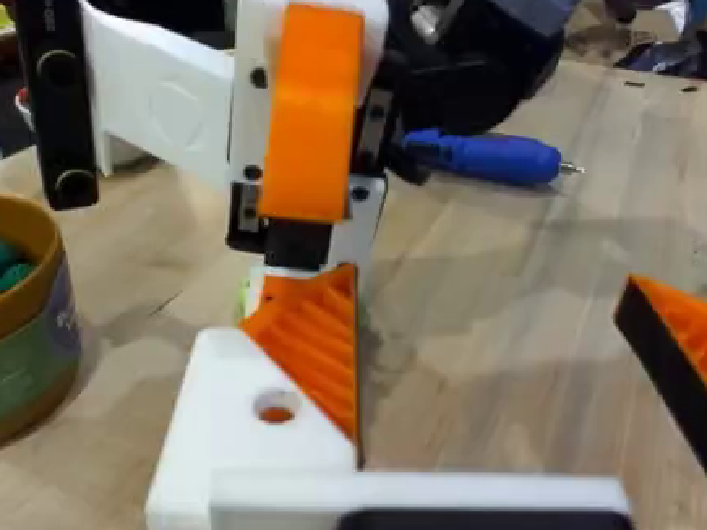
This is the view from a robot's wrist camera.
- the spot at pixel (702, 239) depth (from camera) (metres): 0.516
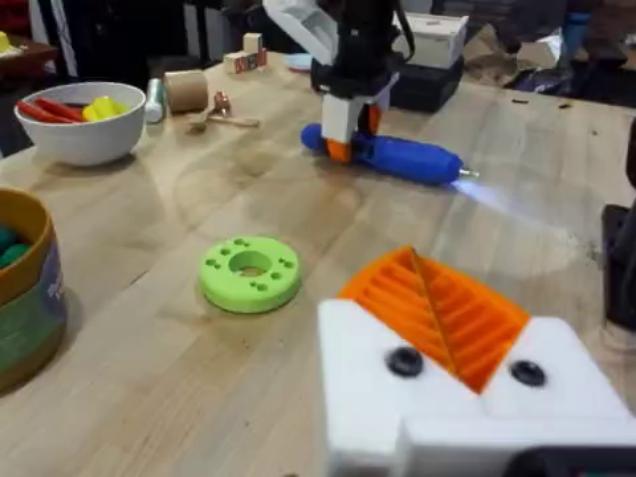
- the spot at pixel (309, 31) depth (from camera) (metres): 0.521
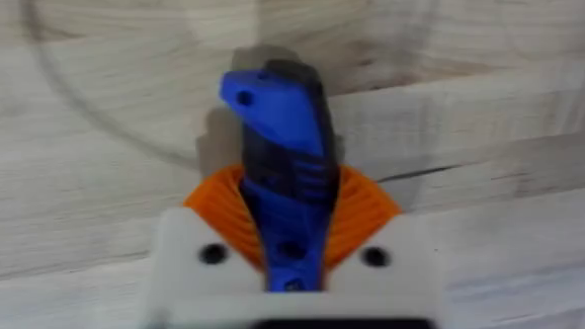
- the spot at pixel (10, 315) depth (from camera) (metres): 0.247
